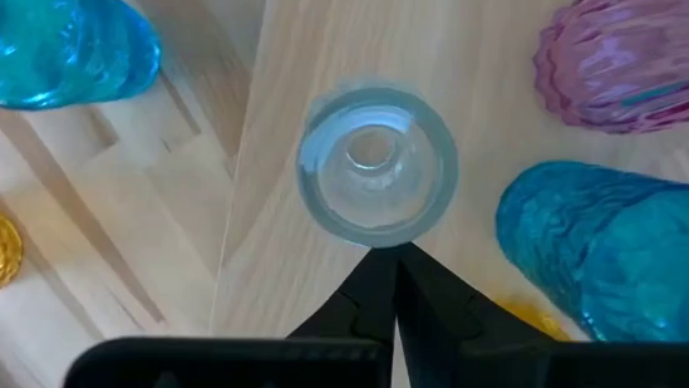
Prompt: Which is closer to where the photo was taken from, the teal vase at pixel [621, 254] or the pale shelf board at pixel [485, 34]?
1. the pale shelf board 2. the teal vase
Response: 2

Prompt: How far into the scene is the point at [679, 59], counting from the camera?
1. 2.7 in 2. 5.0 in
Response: 2

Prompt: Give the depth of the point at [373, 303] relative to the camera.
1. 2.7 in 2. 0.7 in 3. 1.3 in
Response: 1

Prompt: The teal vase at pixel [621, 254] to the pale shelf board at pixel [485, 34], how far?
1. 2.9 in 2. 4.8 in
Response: 2

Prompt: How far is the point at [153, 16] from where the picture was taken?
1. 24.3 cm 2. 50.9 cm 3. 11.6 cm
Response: 1

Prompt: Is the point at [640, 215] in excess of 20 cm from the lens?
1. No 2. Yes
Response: 1

